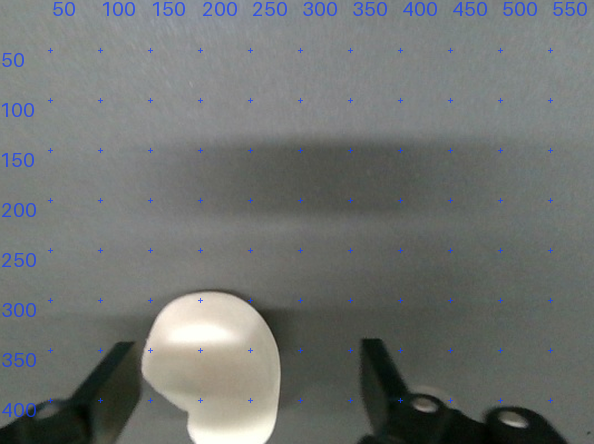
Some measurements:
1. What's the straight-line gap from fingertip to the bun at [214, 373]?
about 1.7 centimeters
